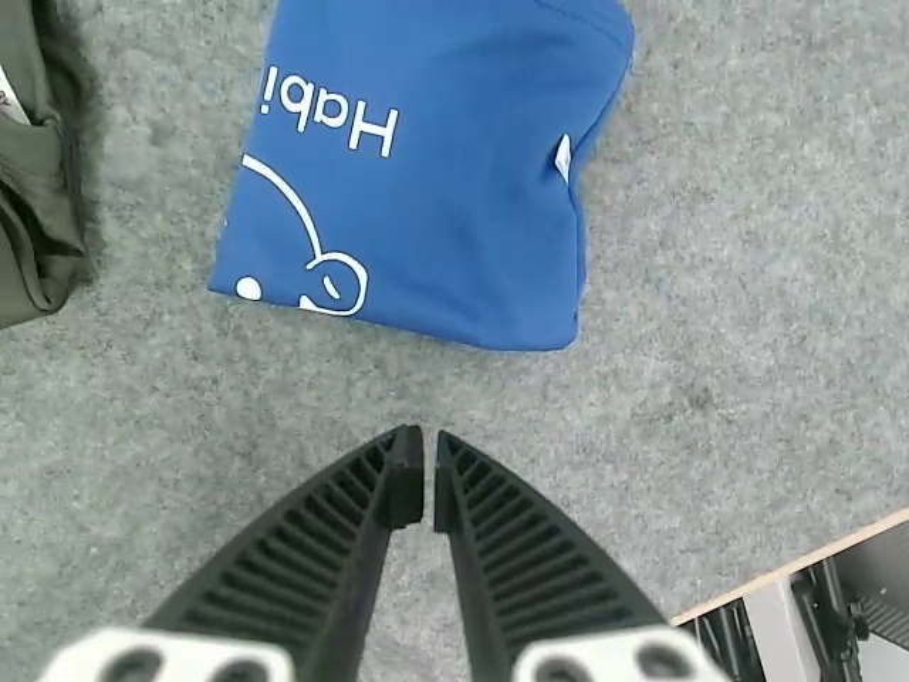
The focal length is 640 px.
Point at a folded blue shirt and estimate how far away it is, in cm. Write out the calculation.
Location: (426, 157)
Edges: (254, 114), (579, 180)
Size in pixels = √((579 - 254)² + (180 - 114)²) = 332 px
Physical size ≈ 13.6 cm
Distance = focal length × physical size / size in pixels = 640 × 13.6 / 332 = 26.2 cm
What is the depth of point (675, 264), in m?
0.317
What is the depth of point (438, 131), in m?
0.265
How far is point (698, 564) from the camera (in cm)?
32.7
